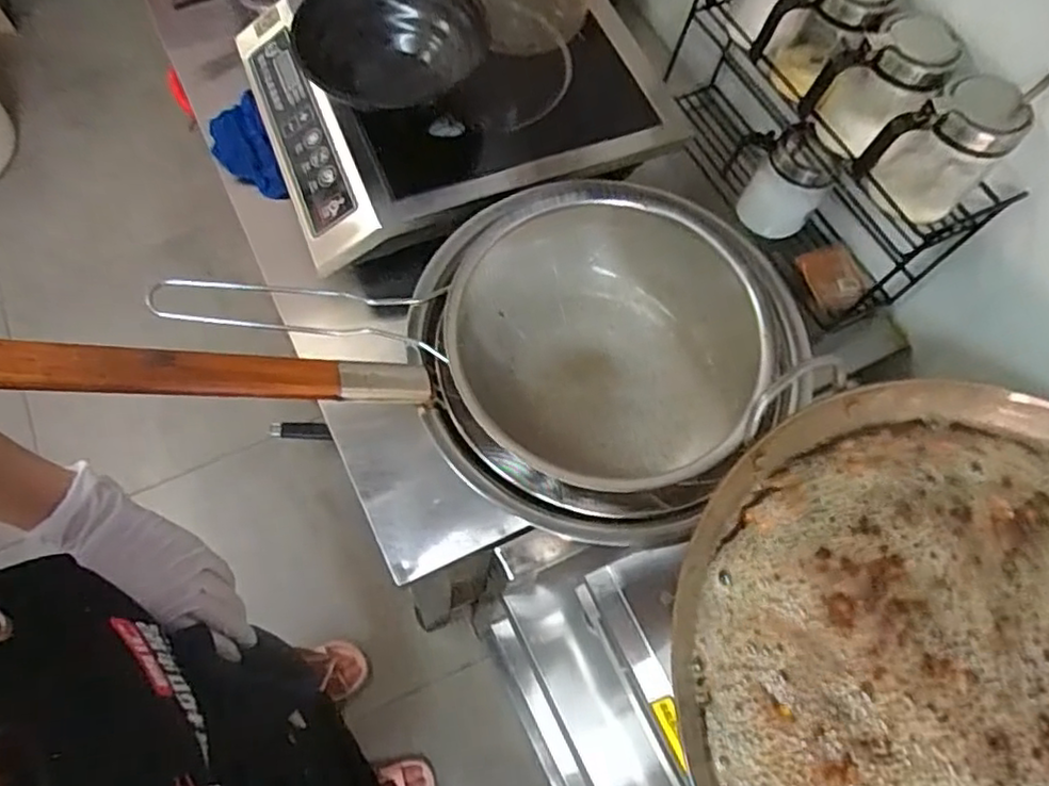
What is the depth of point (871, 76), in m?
0.583
